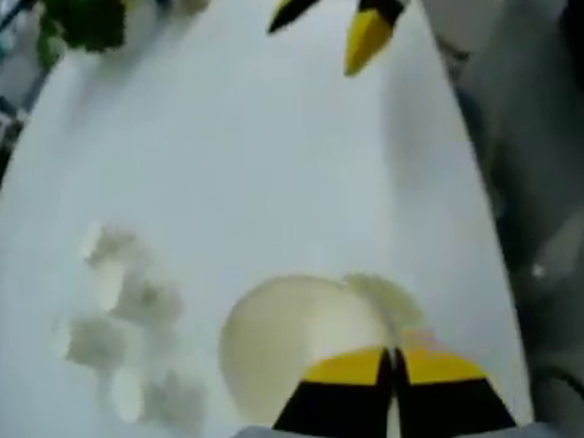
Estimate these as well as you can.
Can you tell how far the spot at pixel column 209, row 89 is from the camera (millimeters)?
477 millimeters
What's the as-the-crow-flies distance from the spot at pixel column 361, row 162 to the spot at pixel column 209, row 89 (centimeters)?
28.0 centimeters
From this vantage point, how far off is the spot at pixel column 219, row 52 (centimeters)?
51.4 centimeters
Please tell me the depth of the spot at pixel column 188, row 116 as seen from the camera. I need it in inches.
18.5 inches
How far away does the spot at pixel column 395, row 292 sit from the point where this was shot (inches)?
7.9 inches
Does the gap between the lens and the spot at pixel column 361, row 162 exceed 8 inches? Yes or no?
Yes
